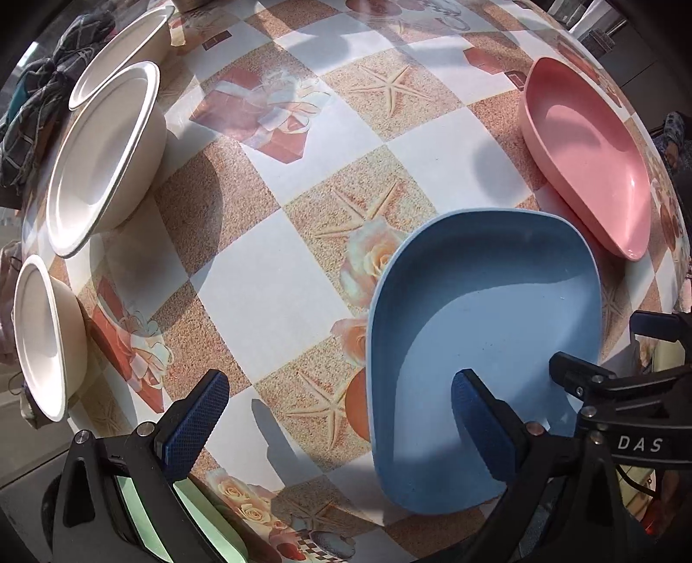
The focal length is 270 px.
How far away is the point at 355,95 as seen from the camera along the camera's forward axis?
131 mm

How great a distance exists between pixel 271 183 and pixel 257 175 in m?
0.01

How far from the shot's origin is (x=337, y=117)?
5.16 inches

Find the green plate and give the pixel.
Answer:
[203,528]

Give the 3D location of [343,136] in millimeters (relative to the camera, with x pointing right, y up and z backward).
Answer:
(2, 89, -131)

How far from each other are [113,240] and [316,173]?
151mm

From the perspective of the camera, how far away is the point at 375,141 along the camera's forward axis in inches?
5.11

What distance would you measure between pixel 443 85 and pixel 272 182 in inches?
5.23

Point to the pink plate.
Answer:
(588, 151)

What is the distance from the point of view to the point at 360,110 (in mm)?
130

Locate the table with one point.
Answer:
(277, 277)

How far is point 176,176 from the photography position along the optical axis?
13.7cm

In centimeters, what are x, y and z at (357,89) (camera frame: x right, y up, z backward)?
(1.1, 12.9, -13.1)

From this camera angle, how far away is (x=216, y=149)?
135 millimetres

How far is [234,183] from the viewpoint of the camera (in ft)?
0.44

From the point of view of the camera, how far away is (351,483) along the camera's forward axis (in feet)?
0.43

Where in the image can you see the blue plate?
[484,346]
